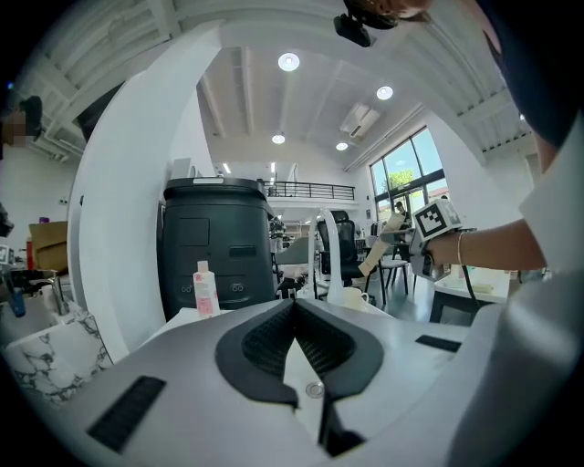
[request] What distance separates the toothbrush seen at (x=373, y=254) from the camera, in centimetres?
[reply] 37 cm
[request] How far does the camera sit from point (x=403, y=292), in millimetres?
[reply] 1497 mm
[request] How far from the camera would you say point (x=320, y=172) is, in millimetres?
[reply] 6017 mm
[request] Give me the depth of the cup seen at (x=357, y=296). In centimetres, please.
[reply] 41 cm
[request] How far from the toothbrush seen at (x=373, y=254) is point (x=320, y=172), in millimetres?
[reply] 6438 mm
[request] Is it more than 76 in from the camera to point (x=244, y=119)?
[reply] yes
